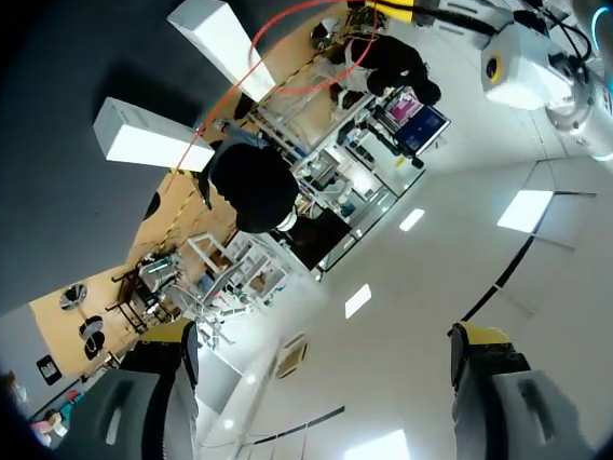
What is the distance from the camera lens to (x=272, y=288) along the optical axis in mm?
4727

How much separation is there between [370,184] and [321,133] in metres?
2.48

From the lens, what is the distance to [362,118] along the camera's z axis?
179.9 centimetres

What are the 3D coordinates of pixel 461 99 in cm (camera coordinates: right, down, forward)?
(208.4, -180.3, 220.3)

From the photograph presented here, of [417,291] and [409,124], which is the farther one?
[417,291]

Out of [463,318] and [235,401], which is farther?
[235,401]

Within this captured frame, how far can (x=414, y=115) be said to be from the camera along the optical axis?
204.8 cm

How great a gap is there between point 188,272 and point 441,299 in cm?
414.1

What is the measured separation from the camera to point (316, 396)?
2308 mm

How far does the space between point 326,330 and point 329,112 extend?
3849 millimetres

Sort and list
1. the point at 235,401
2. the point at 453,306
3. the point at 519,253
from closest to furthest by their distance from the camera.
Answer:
the point at 519,253 → the point at 453,306 → the point at 235,401

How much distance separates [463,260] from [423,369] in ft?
4.29

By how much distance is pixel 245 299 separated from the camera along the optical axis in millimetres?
2752

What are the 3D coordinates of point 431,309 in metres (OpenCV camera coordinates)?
(1.279, 0.835, 2.007)

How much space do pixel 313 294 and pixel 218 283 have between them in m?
2.65

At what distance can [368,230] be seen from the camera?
20.803 feet

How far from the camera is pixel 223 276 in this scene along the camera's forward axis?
9.690 ft

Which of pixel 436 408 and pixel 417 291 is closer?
pixel 436 408

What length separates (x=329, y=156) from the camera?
1.97 m

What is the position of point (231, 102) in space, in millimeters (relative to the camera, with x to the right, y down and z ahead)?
(-625, -1021, 1558)

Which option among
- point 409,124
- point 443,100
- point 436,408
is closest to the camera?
point 436,408

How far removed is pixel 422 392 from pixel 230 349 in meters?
5.34

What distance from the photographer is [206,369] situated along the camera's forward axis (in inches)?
182.65
